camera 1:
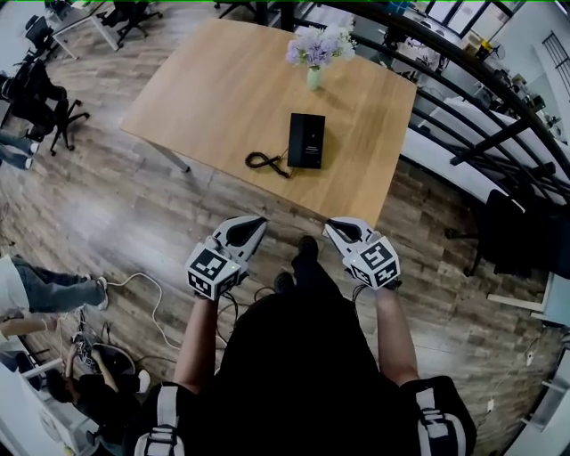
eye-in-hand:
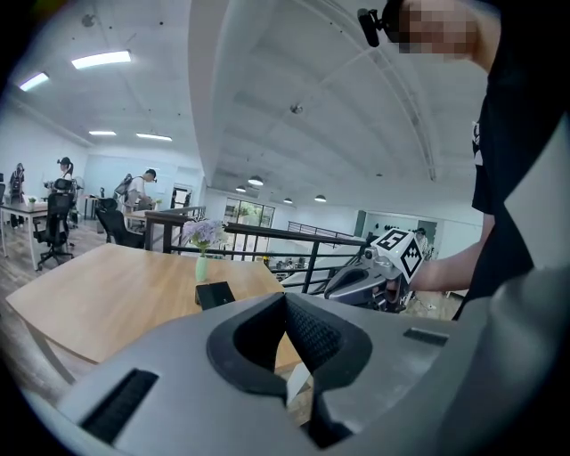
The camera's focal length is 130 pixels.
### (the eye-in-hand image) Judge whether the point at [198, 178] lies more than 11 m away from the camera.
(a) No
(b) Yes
a

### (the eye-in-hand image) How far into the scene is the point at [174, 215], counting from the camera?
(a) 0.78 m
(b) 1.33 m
a

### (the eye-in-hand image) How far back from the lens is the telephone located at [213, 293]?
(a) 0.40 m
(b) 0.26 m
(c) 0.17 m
a

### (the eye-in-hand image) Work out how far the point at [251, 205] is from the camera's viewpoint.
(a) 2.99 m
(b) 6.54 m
b

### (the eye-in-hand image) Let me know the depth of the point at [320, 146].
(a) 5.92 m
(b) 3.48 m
b

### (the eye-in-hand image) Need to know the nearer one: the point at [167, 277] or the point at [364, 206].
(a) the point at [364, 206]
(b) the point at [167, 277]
b

